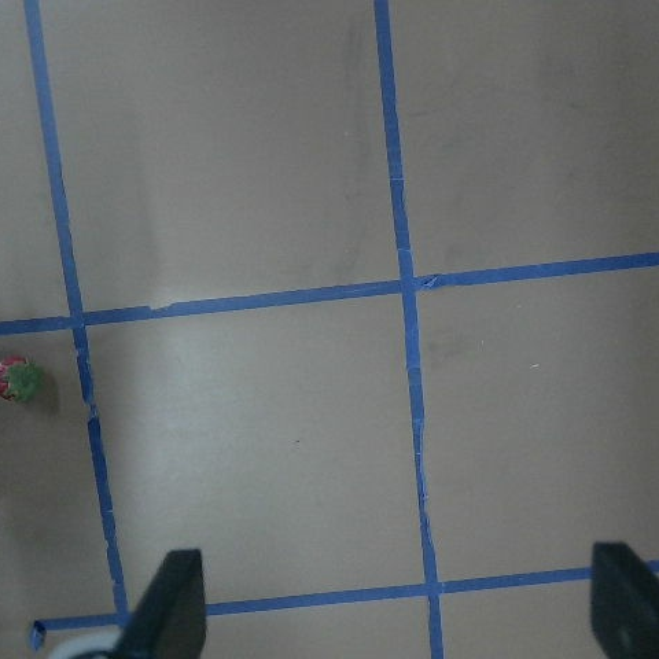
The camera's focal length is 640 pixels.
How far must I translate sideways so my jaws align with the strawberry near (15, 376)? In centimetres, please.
For the strawberry near (15, 376): 24.7 cm to the left.

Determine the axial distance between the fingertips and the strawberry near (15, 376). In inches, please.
About 11.3 in, forward only.

